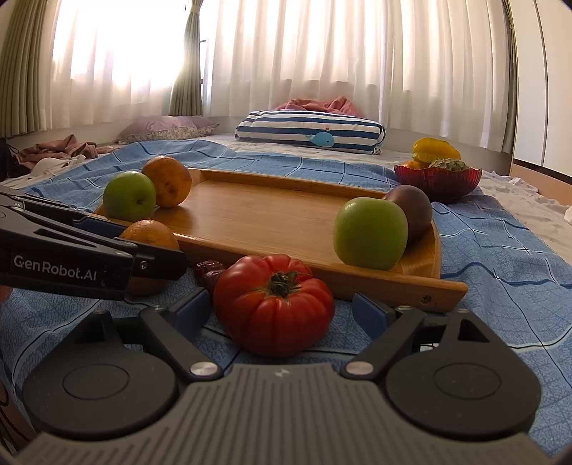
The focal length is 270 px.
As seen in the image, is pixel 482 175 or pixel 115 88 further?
pixel 115 88

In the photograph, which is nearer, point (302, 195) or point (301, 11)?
point (302, 195)

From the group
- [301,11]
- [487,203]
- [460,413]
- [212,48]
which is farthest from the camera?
[212,48]

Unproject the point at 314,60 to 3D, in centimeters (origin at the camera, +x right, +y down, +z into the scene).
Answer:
(21.1, -113.5, 155.0)

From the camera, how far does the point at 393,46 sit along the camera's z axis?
1.32m

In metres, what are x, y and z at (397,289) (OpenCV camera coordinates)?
(0.079, 0.043, 0.170)

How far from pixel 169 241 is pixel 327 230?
0.17m

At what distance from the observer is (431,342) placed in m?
0.08

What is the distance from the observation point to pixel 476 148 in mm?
1381

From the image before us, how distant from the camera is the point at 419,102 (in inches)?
56.41

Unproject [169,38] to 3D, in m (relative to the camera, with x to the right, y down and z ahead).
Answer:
(-0.827, -1.373, 1.441)

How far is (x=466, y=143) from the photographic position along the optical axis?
1.39m

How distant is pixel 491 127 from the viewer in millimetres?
1274

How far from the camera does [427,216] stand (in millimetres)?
223

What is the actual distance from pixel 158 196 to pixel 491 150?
1929 mm

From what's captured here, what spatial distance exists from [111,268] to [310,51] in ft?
6.24

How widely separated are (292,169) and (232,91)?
4.856ft

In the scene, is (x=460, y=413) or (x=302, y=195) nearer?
(x=460, y=413)

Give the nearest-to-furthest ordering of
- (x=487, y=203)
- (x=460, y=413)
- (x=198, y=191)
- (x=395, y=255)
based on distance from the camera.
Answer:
(x=460, y=413) → (x=395, y=255) → (x=198, y=191) → (x=487, y=203)

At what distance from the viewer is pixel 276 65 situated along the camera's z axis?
160.6 cm

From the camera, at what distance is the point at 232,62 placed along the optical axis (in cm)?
166.4

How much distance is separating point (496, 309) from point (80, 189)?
63.5 cm

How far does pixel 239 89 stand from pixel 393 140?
3.721ft
